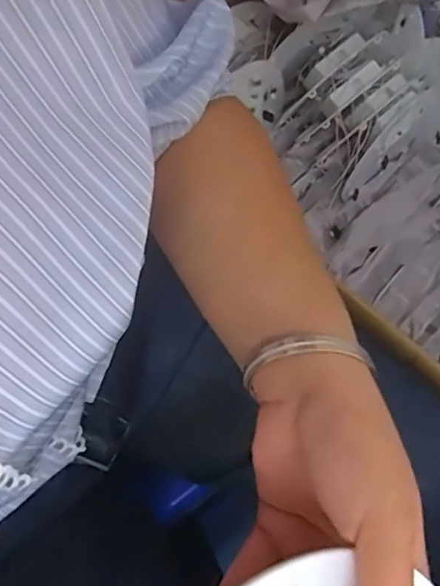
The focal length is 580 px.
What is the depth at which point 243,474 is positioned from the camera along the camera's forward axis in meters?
0.43

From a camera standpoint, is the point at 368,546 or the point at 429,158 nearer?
the point at 368,546

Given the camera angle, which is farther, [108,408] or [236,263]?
[108,408]

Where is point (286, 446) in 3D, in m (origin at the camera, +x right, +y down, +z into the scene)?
(0.028, 0.063, 0.246)

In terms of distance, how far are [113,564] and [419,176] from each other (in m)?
0.49

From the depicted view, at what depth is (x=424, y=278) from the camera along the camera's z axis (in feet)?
2.00

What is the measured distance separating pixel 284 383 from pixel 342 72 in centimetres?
41.3

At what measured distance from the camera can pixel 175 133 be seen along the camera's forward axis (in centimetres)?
27.7

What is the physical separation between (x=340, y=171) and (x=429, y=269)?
0.14 metres

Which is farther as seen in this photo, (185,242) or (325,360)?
(185,242)

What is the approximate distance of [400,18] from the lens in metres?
0.59

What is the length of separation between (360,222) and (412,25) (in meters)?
0.22

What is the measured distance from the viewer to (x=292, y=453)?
0.803 feet

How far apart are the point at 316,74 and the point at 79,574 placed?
1.608 ft

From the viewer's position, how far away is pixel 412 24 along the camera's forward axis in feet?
1.92

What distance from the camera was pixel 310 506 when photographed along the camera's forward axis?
25.0 cm

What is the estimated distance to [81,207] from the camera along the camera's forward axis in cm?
46.2

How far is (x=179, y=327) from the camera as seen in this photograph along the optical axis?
1.355ft

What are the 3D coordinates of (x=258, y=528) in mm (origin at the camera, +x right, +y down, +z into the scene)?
(17, 102, 261)

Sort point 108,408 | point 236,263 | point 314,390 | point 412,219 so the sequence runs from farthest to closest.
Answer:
point 412,219 > point 108,408 > point 236,263 > point 314,390

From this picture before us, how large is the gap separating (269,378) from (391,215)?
430 millimetres

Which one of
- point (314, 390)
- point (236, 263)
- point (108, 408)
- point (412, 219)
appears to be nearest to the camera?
point (314, 390)

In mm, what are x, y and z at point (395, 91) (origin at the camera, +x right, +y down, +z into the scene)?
(179, -205, 567)
